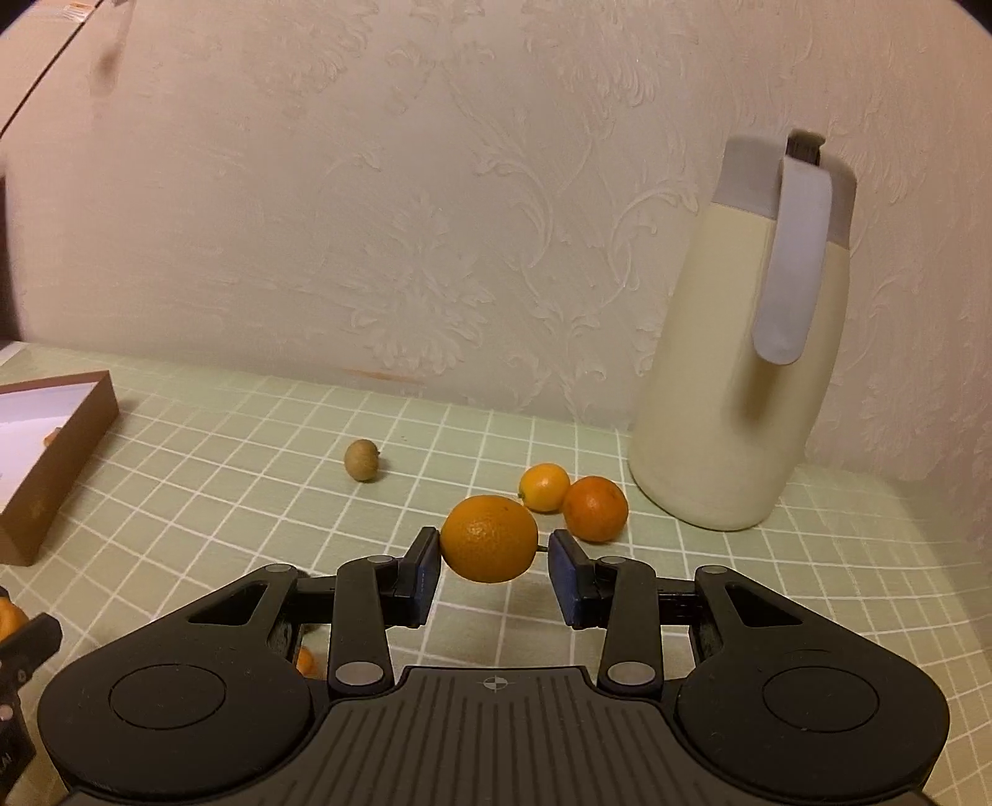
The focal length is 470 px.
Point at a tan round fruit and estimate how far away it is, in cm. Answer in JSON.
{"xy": [362, 460], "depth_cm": 30.7}
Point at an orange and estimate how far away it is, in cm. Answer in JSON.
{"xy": [490, 538], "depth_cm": 13.2}
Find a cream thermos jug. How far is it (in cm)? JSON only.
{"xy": [738, 372], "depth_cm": 24.8}
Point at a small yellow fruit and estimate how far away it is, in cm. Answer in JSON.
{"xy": [545, 487], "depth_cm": 29.6}
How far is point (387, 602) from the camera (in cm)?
9.4
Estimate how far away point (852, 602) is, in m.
0.25
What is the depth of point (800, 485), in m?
0.36
